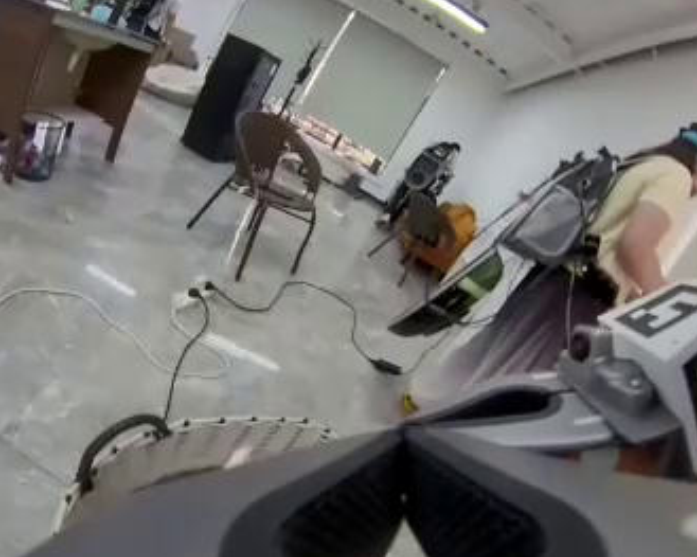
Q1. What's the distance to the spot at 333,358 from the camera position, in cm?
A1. Somewhere near 126.8 cm.

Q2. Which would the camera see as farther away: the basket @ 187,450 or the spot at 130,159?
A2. I'd go with the spot at 130,159.

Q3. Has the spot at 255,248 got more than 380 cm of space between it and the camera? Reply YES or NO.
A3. NO.

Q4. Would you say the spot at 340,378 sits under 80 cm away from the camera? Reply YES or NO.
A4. NO.

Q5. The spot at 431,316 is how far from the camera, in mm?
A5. Approximately 882 mm.

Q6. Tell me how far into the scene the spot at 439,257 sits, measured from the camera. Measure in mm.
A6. The camera is 2519 mm from the spot at 439,257.

